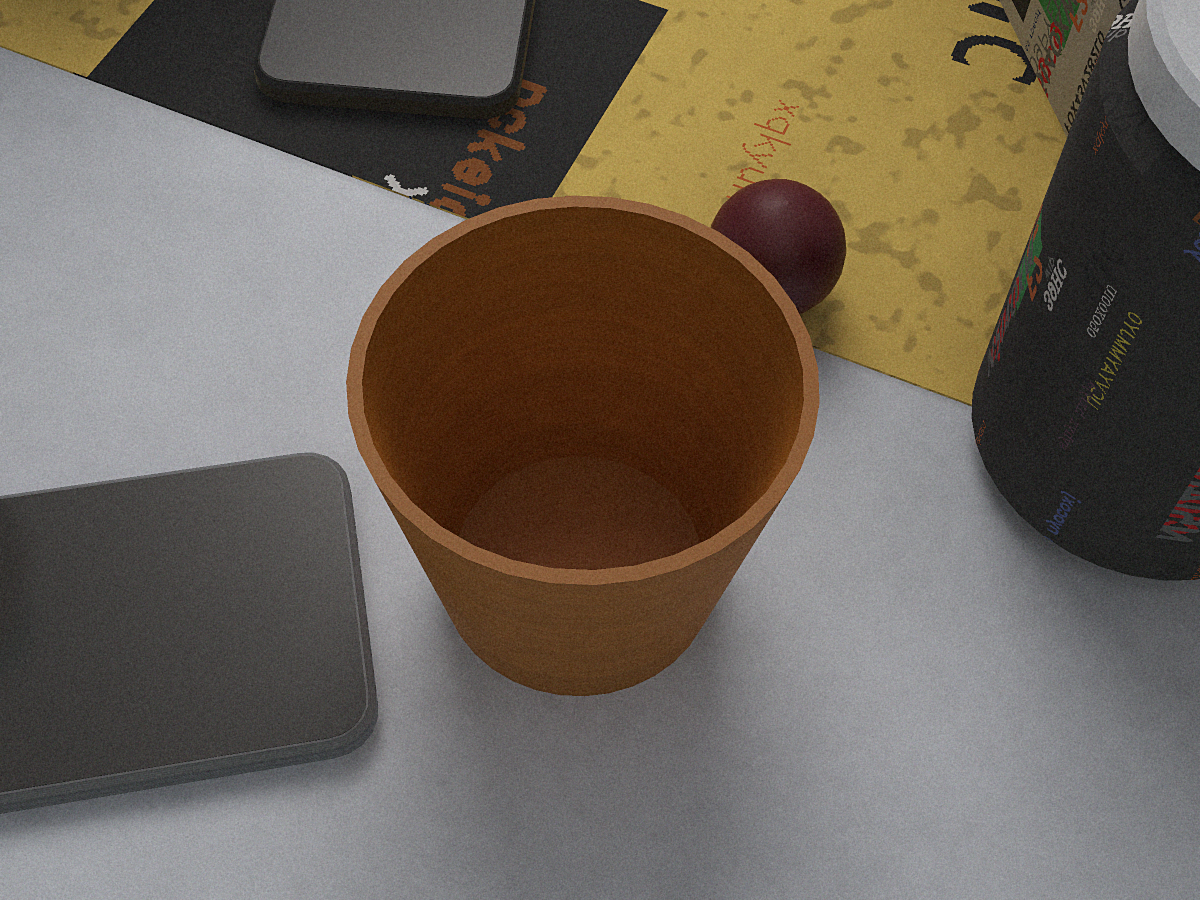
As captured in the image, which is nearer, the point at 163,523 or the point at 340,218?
the point at 163,523

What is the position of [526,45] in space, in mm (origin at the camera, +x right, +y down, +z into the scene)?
(-21, -115, 463)

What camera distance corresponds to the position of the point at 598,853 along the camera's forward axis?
0.344 metres

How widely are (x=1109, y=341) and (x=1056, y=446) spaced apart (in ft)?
0.128

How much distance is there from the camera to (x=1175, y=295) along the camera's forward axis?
0.991 ft

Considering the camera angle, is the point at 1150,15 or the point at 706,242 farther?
the point at 706,242

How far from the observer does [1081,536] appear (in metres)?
0.371

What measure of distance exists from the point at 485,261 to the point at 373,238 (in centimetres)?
10.0

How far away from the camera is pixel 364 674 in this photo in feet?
1.168

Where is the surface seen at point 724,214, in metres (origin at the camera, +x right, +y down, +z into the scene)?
(0.031, -0.058, 0.402)

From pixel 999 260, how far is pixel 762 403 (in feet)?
0.410

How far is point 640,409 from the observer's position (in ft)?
1.233

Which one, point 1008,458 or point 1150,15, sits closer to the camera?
point 1150,15

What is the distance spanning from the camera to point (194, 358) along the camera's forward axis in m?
0.410

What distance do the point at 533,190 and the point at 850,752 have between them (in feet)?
0.575

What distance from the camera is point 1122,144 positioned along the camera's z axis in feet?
0.973

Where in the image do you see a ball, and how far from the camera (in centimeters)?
(788, 236), 39.2 centimeters

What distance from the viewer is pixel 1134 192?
0.974 ft
